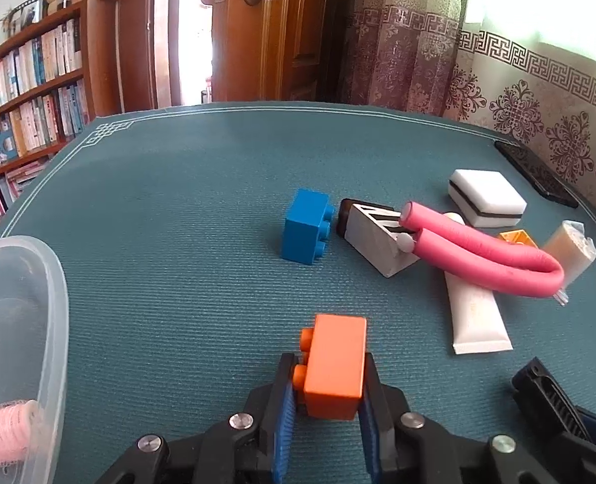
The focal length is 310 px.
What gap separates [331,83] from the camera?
36.59 inches

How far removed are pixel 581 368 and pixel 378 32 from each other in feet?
2.354

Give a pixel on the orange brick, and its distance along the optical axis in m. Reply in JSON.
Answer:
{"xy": [336, 368], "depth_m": 0.092}

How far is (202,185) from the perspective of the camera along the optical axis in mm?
246

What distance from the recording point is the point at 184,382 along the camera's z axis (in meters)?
0.124

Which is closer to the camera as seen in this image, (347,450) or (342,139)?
(347,450)

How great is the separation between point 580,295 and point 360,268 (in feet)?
0.654

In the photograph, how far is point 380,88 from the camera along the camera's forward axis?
1.972ft

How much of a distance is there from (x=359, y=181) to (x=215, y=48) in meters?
0.420

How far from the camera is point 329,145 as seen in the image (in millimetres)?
316

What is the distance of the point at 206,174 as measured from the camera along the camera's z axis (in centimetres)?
26.0

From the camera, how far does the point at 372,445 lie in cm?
6.3

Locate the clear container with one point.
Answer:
(7,393)

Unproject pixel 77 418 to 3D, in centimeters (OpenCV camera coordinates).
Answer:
(-11.1, 7.8, 10.1)

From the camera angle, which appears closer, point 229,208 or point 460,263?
point 460,263

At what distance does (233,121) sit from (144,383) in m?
0.329

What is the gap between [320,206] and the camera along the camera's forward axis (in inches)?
6.85

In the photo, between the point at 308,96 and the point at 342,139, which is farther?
the point at 308,96

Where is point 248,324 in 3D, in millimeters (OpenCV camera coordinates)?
(-26, 41, 150)
